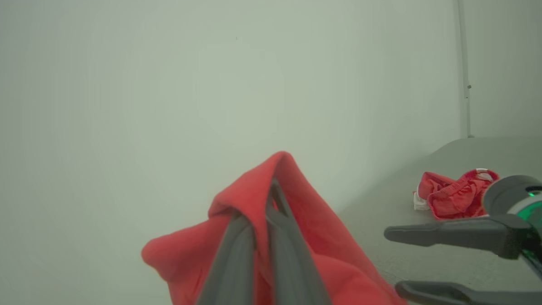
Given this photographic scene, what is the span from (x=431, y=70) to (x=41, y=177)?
1.538m

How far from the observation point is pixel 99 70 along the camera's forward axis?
44.2cm

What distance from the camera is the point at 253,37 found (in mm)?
620

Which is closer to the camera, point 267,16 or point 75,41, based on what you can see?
point 75,41

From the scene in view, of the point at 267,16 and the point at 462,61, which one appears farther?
the point at 462,61

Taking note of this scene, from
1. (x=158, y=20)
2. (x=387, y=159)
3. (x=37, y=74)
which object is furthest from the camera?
(x=387, y=159)

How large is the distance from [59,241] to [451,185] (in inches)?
31.67

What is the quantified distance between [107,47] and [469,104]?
1546 mm

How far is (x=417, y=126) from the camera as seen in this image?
1107 millimetres

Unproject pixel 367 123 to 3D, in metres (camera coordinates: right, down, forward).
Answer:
(0.383, -0.115, 0.893)

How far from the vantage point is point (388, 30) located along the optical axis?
0.906m

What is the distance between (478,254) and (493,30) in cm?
115.7

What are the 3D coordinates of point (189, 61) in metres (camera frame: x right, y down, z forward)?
(-0.195, -0.218, 0.539)

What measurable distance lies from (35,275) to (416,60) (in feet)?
4.898

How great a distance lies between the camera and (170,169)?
1.743 feet

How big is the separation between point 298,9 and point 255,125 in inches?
14.74

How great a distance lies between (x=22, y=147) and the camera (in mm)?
379

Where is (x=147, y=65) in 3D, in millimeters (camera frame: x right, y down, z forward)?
(-273, -192, 489)

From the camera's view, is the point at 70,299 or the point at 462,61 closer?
the point at 70,299

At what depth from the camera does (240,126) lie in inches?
24.58

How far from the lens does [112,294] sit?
470 millimetres

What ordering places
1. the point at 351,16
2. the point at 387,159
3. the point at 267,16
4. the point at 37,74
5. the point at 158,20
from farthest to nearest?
1. the point at 387,159
2. the point at 351,16
3. the point at 267,16
4. the point at 158,20
5. the point at 37,74

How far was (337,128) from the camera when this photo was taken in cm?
81.1
